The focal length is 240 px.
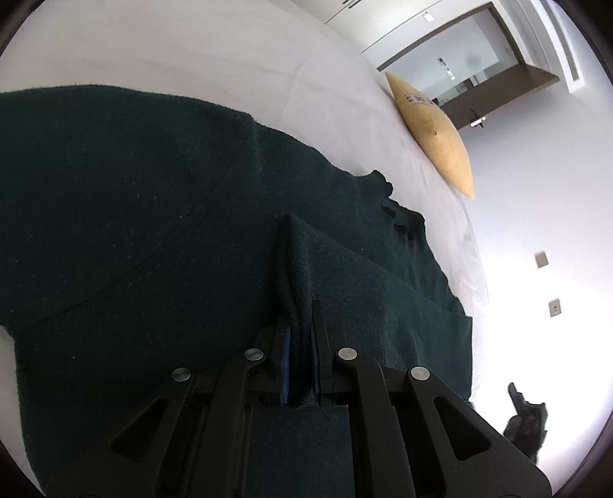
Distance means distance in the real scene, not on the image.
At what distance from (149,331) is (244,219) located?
0.307 feet

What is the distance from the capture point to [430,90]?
9.262 feet

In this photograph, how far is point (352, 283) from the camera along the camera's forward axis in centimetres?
18.9

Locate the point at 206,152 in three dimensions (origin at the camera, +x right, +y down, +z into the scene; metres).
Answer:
(-0.067, -0.069, 0.153)

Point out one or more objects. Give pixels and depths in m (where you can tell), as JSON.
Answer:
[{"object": "white bed", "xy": [192, 50]}, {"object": "yellow pillow", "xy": [437, 130], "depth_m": 0.580}, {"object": "dark green knitted garment", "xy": [153, 238], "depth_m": 0.120}]

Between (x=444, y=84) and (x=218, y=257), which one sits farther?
(x=444, y=84)

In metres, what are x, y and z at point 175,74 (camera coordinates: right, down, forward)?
(-0.115, -0.162, 0.156)

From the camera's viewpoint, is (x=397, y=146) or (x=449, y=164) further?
(x=449, y=164)

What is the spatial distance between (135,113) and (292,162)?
143 mm

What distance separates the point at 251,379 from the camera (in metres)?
0.074

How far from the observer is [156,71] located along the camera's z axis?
14.2 cm

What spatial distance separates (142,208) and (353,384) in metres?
0.139

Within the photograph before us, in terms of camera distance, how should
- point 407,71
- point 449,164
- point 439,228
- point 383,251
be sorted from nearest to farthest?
1. point 383,251
2. point 439,228
3. point 449,164
4. point 407,71

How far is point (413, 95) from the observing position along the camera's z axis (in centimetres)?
62.5

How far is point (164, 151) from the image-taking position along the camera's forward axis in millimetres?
133

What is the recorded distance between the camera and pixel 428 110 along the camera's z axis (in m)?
0.596

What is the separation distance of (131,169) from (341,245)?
0.173 meters

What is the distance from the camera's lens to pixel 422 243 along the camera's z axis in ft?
1.089
